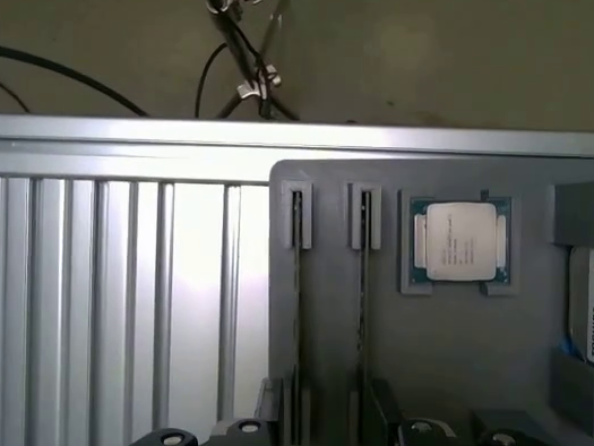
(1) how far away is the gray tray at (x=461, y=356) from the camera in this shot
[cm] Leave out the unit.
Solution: 25.4
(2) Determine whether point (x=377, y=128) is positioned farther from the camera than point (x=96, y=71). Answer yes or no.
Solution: no
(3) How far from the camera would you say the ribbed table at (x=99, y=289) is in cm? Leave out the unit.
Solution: 26.9
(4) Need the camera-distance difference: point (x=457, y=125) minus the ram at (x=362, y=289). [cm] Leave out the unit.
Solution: 86.9
